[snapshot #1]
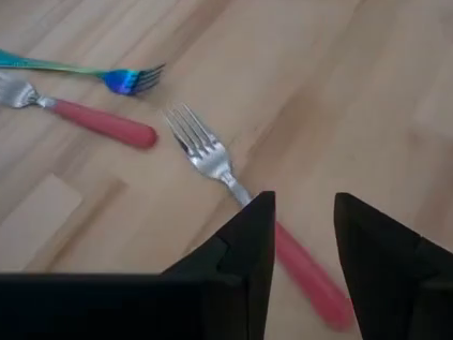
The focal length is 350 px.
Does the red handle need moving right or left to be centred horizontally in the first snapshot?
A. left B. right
A. left
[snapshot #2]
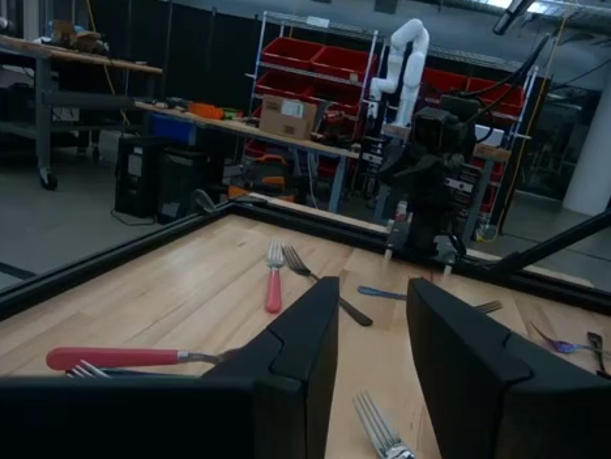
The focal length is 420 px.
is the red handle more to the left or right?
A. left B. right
A. left
